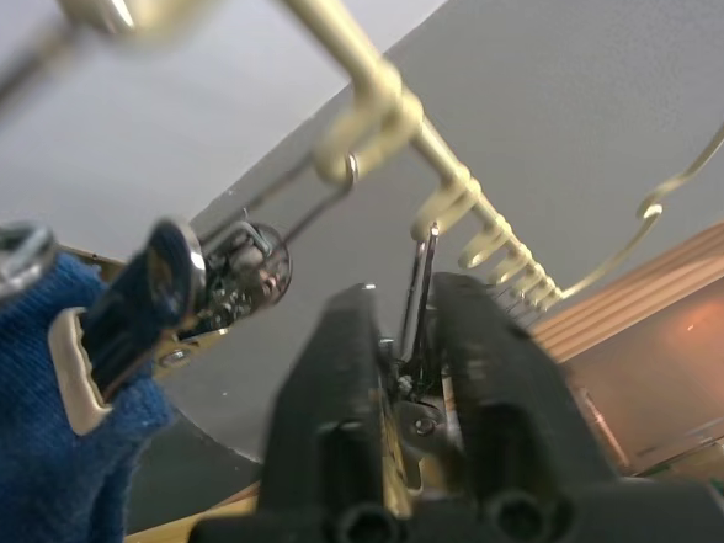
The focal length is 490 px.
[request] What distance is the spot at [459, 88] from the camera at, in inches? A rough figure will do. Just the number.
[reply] 29
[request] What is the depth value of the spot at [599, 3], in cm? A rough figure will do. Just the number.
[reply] 67
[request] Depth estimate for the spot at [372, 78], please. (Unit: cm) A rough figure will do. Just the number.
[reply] 15
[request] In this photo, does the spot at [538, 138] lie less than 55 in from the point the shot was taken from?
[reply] Yes.
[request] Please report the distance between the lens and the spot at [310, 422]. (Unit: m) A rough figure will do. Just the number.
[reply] 0.07
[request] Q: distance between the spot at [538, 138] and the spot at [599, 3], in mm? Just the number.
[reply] 196
